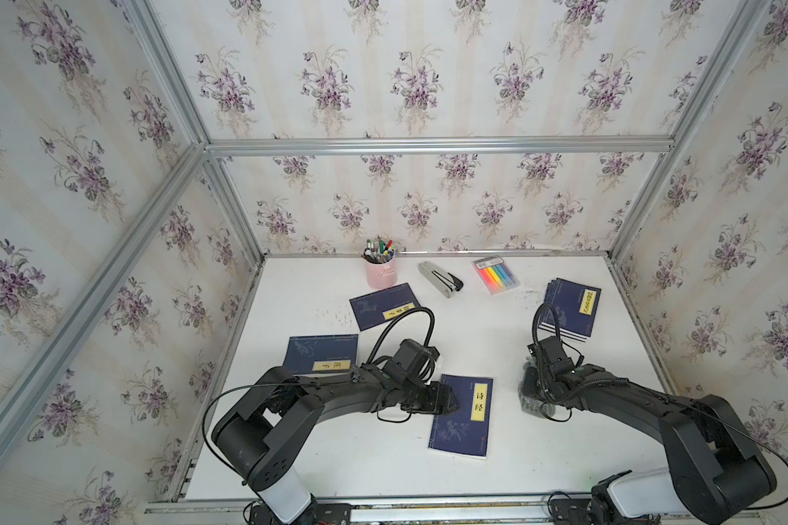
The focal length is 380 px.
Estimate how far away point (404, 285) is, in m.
1.15
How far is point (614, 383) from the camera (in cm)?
60.3
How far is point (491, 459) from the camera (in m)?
0.83
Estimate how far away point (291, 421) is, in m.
0.46
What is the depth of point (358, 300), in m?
1.11
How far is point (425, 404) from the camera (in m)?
0.80
